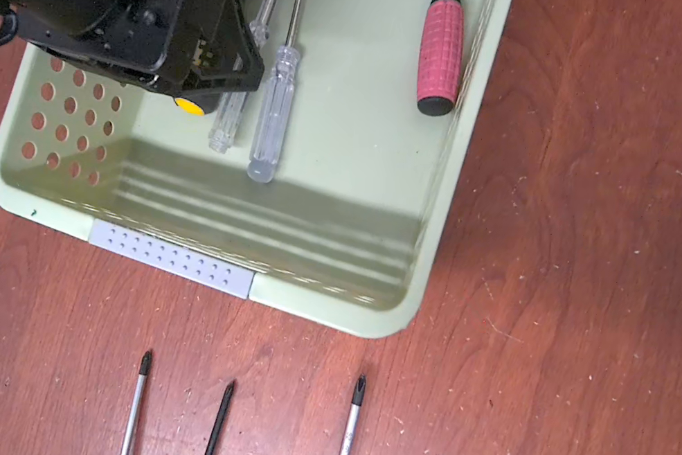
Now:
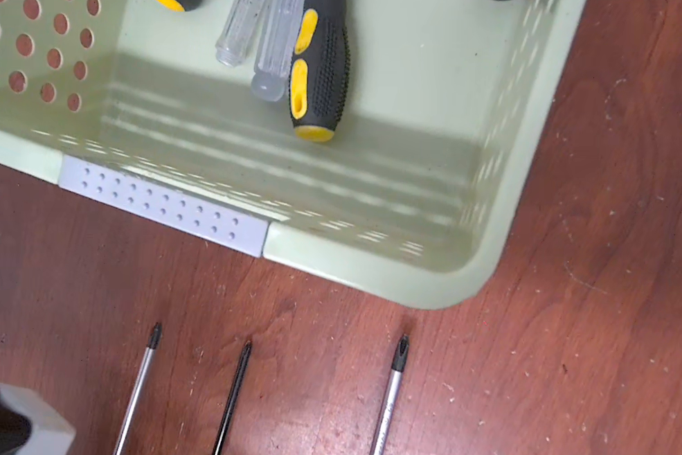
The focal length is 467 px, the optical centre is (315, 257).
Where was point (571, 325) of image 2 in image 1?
[495, 366]
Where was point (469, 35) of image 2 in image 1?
[411, 140]
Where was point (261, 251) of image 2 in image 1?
[247, 294]
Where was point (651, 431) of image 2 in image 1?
[560, 454]
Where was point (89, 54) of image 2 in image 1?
[109, 140]
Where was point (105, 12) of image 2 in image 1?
[124, 108]
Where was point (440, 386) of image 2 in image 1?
[392, 420]
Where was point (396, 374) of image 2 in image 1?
[355, 408]
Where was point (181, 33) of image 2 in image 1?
[182, 126]
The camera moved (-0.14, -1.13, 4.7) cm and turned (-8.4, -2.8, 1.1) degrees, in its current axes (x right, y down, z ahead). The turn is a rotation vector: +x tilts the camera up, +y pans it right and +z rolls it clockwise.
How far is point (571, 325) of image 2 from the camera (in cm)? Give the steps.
Match in image 1: (495, 366)
Lens distortion: small, but non-square pixels can throw off triangulation
Estimated depth ~ 19.5 cm
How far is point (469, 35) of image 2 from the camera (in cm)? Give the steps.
Match in image 1: (411, 140)
Lens distortion: small, but non-square pixels can throw off triangulation
Estimated depth ~ 20.1 cm
